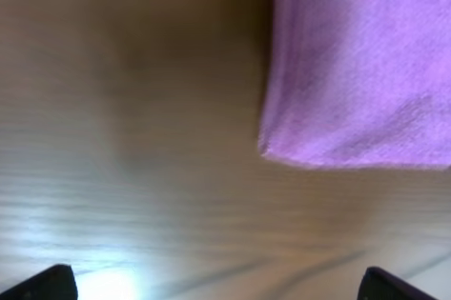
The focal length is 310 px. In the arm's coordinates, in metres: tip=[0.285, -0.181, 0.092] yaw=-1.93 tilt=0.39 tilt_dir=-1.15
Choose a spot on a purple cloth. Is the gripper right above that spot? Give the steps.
Purple cloth: pixel (384, 61)
Spot straight below the gripper: (166, 196)
Offset right in the picture ≈ 0.133 m
Offset up in the picture ≈ 0.084 m
Picture right, in the arm's axes = (cos(yaw), sin(yaw)) = (cos(-1.93), sin(-1.93)) = (-0.352, -0.936)
Picture up, in the arm's axes = (-sin(yaw), cos(yaw)) = (0.936, -0.352)
Move = offset right × picture right + offset up × picture up = 0.133 × (-0.352, -0.936) + 0.084 × (0.936, -0.352) = (0.032, -0.154) m
Goal = tip + move = (0.285, -0.181) + (0.032, -0.154) = (0.317, -0.335) m
Length of the move = √(0.032² + (-0.154)²) = 0.157 m
Lined up (within 0.02 m)? 0.157 ≥ 0.02, so no
